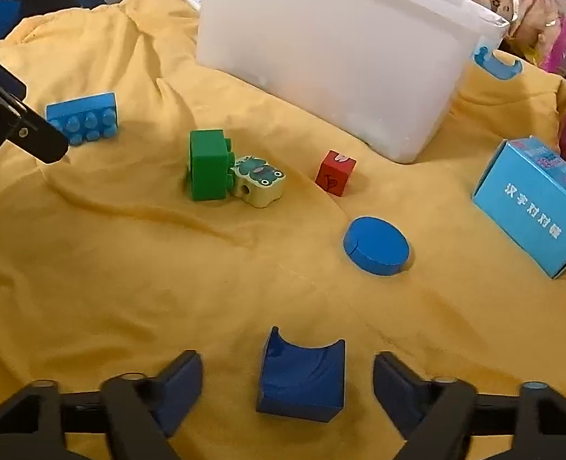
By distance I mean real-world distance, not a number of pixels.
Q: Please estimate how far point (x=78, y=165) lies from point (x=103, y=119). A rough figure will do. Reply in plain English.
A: In the real scene, point (x=78, y=165) and point (x=103, y=119) are separated by 4 cm, point to point.
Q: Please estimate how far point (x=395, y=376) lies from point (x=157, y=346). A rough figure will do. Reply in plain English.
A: In the real scene, point (x=395, y=376) and point (x=157, y=346) are separated by 10 cm, point to point.
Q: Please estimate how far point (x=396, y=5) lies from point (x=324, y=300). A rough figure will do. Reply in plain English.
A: In the real scene, point (x=396, y=5) and point (x=324, y=300) are separated by 21 cm, point to point.
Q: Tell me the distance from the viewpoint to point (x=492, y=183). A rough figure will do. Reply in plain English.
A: The estimated depth of point (x=492, y=183) from the camera is 29 cm.
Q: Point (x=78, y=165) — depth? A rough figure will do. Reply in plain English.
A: The distance from the camera to point (x=78, y=165) is 23 cm.
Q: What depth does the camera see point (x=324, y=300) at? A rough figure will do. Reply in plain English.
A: The camera sees point (x=324, y=300) at a depth of 20 cm.
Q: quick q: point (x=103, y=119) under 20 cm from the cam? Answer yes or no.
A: no
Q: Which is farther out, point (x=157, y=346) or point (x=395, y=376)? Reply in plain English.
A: Depth comparison of point (x=157, y=346) and point (x=395, y=376): the farther is point (x=157, y=346).
